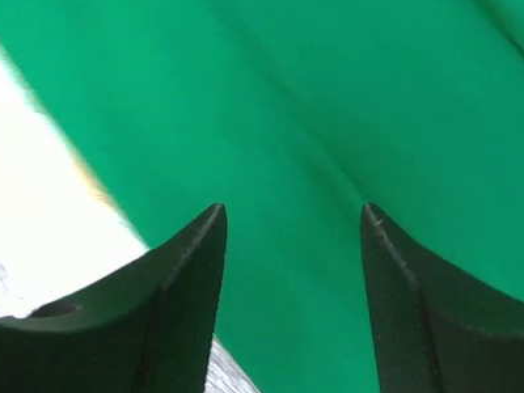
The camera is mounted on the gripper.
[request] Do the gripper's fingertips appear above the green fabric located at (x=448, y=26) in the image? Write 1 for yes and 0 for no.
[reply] 0
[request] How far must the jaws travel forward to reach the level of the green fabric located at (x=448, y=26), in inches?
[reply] 3.7 inches
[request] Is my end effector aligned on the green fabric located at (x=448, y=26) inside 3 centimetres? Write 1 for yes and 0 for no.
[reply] 0
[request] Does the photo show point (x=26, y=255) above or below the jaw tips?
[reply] below
